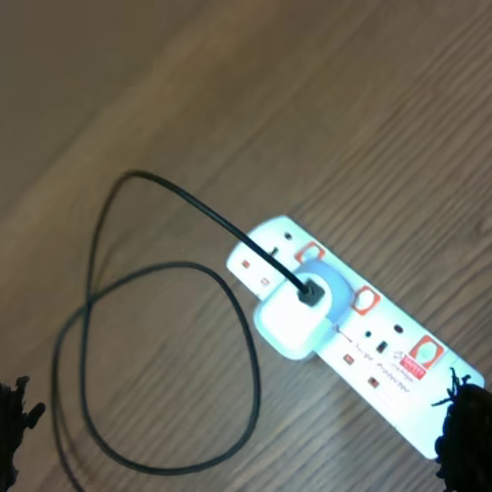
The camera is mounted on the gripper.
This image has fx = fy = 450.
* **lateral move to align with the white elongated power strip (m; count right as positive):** 0.099
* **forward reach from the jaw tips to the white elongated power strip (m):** 0.176
